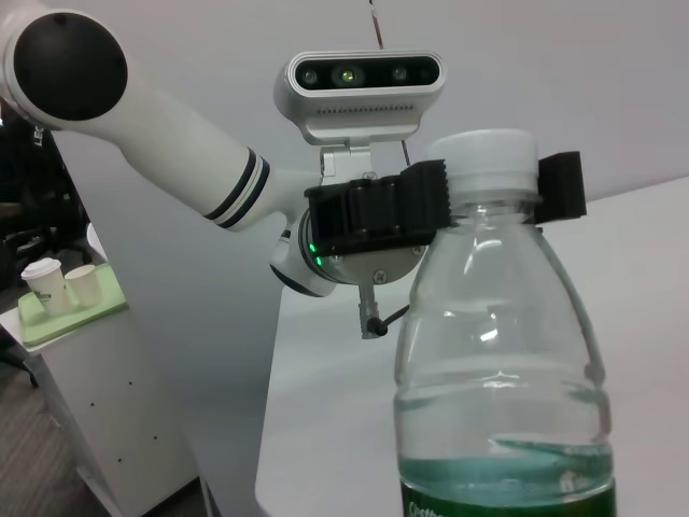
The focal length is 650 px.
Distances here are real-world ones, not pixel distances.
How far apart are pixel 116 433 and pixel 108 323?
0.282 meters

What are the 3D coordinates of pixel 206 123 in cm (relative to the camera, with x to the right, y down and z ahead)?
(-10.3, -9.7, 46.2)

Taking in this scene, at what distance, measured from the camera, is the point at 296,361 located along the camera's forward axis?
25.33 inches

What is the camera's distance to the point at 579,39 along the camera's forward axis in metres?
0.753

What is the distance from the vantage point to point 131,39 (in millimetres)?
740

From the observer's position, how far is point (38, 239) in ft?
13.018

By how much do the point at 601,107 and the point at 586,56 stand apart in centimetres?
6.4

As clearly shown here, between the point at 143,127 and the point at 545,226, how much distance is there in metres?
0.522

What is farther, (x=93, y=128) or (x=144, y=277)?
(x=144, y=277)

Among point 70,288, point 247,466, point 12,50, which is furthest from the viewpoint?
point 70,288

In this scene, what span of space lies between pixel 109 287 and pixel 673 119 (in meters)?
1.312

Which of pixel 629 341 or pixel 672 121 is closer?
pixel 629 341

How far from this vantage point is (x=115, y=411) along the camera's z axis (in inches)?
62.20

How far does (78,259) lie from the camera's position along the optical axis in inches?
151.80

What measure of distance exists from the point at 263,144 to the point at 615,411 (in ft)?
1.657

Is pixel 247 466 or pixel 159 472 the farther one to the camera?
pixel 159 472

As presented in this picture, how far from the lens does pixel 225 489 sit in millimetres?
1003

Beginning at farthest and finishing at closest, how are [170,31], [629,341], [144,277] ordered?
[144,277]
[170,31]
[629,341]

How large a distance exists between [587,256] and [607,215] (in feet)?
0.365

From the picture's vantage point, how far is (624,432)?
1.443 feet

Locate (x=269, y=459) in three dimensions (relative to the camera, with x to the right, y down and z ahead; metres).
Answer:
(-0.064, 0.155, 0.511)

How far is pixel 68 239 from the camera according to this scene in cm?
411.5

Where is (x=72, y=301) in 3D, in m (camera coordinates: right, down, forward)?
(-0.665, 0.097, 1.567)
